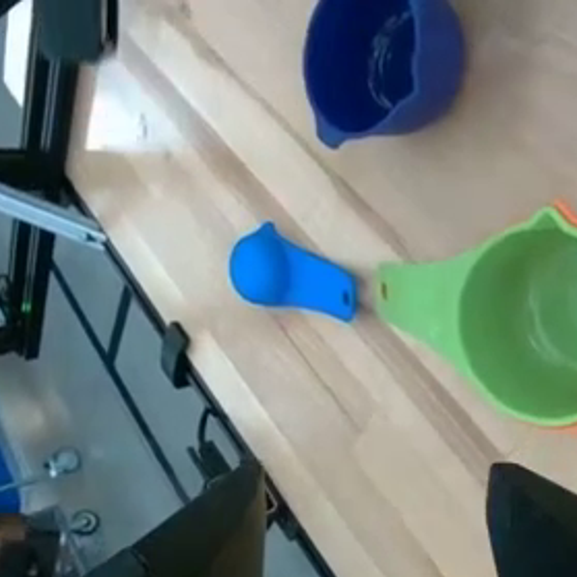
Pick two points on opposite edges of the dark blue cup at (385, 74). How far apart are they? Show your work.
True span ≈ 8.2 cm
Edges: (305, 74), (462, 74)
Span in the image = 462 − 305 = 157 px
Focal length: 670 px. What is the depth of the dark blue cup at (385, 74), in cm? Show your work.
Depth = focal length × true span / span in the image = 670 × 8.2 / 157 = 35.0 cm
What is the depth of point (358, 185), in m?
0.391
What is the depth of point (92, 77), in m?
0.619
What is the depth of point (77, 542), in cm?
347.6
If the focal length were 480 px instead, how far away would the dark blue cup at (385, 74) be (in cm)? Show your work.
Depth = focal length × true span / span in the image = 480 × 8.2 / 157 = 25.1 cm
